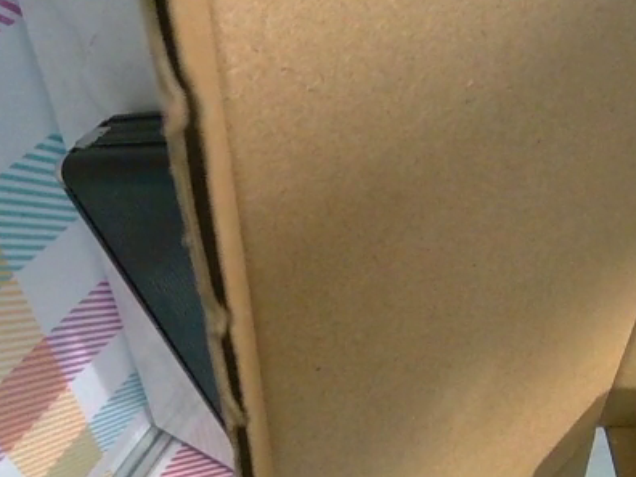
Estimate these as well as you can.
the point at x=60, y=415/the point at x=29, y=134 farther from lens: The point at x=60, y=415
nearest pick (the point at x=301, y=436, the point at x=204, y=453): The point at x=301, y=436
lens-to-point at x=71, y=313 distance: 56 cm
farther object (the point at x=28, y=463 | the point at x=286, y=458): The point at x=28, y=463
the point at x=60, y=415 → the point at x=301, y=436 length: 59 cm
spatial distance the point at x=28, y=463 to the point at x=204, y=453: 29 cm
